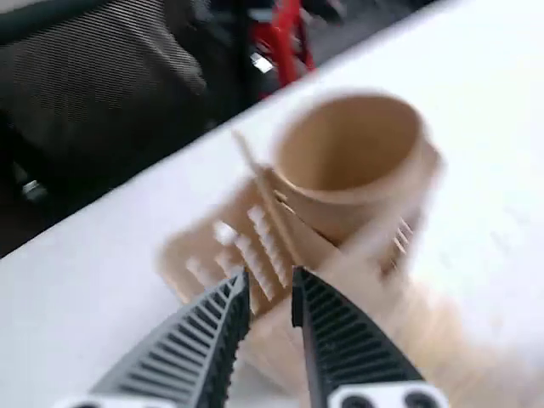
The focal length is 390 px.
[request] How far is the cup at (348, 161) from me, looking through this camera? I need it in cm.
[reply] 23.1 cm
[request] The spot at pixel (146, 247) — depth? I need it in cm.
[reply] 37.5 cm
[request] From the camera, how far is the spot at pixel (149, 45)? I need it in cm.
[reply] 50.6 cm
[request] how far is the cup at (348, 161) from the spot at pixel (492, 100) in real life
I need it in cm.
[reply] 24.9 cm
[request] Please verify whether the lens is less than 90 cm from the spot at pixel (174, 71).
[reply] Yes
